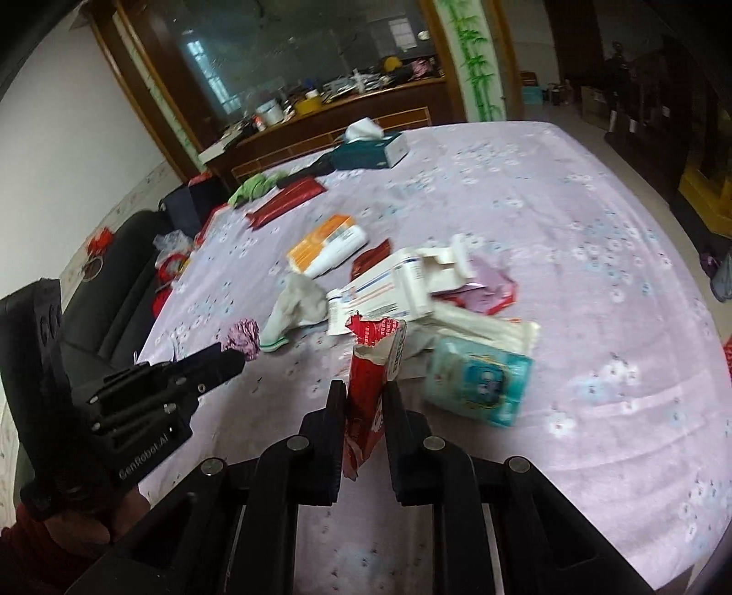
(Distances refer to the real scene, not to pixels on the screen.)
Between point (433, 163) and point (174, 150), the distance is 1542 millimetres.
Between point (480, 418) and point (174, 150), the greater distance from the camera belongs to point (174, 150).
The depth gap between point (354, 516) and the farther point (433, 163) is 289 millimetres.
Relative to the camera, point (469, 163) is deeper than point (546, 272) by 181 millimetres.
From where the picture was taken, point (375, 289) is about 232 millimetres away.
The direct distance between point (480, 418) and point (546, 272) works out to 178 millimetres.
